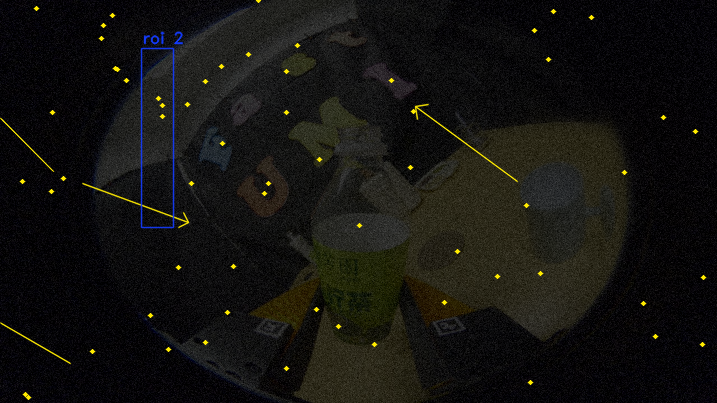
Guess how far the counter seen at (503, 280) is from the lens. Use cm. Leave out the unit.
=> 14.6
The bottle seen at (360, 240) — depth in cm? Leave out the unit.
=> 8.5
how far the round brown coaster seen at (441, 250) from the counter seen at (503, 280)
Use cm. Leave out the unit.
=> 14.8
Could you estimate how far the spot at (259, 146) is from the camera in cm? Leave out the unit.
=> 79.5
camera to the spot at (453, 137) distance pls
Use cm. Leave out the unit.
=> 73.0
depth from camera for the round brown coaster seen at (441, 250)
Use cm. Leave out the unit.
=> 29.1
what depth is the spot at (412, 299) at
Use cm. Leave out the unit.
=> 9.3
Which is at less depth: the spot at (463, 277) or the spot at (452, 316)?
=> spot at (452, 316)
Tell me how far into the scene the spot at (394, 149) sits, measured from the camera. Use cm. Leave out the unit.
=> 76.4
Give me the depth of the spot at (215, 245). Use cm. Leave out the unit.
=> 69.3
